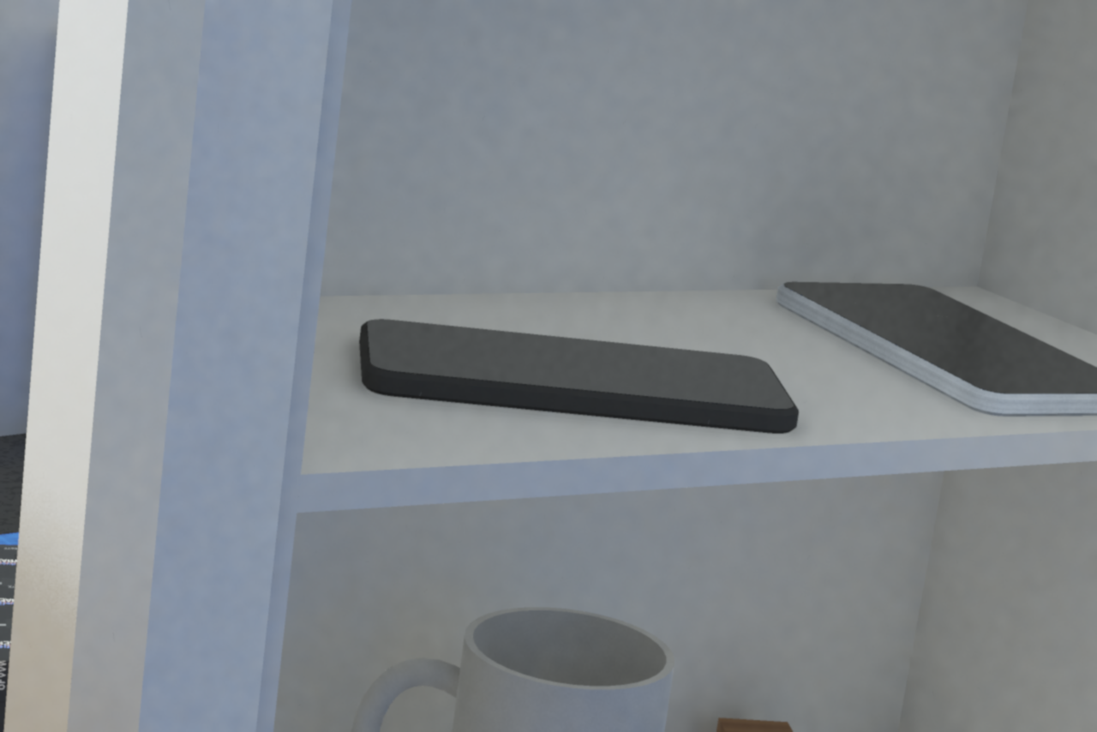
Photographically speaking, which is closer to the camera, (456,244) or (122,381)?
(122,381)

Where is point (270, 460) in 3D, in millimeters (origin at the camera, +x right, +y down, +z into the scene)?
(-73, 25, 654)

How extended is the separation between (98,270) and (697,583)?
0.334 meters

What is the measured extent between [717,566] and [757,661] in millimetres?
54

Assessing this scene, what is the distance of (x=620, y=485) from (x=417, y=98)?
0.203m

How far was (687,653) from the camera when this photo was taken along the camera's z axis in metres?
1.033

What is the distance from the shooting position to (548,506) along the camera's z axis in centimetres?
97.4

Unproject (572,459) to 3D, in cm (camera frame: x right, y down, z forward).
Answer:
(0.7, 2.8, 74.1)

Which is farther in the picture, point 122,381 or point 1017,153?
point 1017,153

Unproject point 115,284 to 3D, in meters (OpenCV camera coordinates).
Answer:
(-0.081, -0.015, 0.463)

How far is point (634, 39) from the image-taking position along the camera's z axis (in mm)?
931

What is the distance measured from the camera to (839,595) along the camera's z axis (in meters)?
1.068

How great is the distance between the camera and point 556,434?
2.508ft

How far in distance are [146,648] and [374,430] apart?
0.870 ft

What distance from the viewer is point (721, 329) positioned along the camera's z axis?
36.34 inches

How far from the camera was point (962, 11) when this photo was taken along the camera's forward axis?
3.308ft

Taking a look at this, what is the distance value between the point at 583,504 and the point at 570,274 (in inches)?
3.80

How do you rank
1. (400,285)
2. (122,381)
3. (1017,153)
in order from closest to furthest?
(122,381) < (400,285) < (1017,153)

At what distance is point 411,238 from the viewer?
2.974 feet

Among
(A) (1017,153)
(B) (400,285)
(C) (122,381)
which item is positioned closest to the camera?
(C) (122,381)

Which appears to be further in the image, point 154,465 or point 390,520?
point 390,520

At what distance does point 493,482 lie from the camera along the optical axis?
2.391ft

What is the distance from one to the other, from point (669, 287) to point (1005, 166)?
6.58 inches
